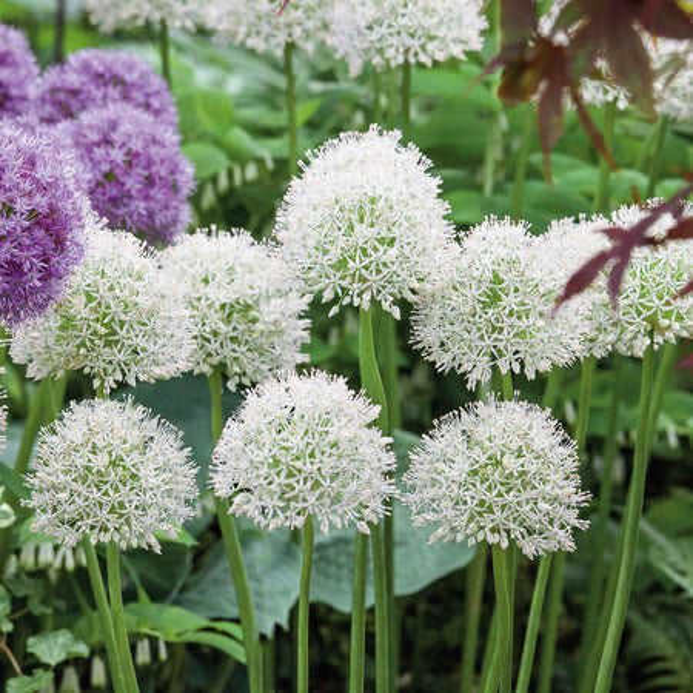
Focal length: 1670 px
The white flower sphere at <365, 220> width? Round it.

8 cm

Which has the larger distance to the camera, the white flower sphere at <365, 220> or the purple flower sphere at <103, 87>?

The purple flower sphere

